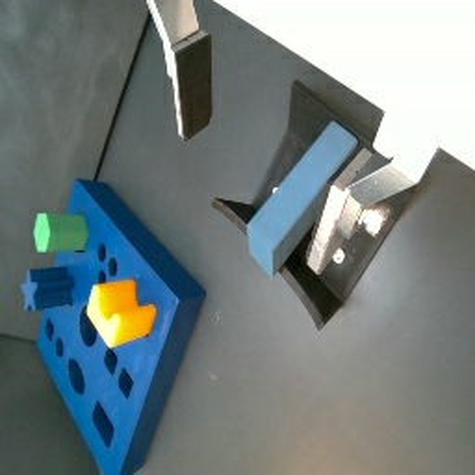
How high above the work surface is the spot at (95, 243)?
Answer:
0.050 m
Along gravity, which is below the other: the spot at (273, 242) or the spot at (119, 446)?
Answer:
the spot at (119, 446)
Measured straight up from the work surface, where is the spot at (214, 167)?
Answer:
0.000 m
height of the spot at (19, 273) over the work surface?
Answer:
0.055 m
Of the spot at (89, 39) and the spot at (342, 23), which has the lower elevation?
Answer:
the spot at (89, 39)
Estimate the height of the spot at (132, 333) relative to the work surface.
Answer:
0.076 m
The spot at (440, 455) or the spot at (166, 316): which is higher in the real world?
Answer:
the spot at (166, 316)
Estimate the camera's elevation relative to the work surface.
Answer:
0.286 m
